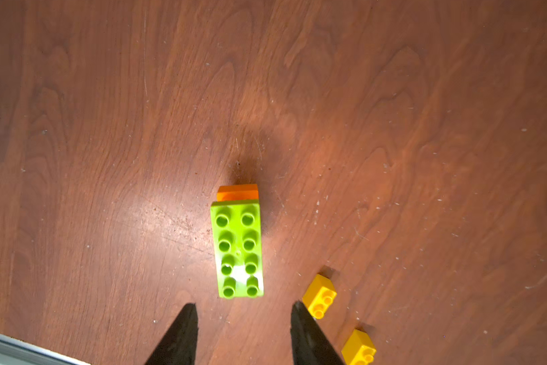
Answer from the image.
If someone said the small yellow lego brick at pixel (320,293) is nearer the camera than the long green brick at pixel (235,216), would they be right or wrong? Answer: wrong
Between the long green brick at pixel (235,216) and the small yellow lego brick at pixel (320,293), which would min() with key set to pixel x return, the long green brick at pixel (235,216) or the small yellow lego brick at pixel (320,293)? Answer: the long green brick
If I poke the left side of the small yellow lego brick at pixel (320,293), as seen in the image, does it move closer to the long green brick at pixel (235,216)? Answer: no
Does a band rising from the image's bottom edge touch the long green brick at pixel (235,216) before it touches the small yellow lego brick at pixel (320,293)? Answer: no
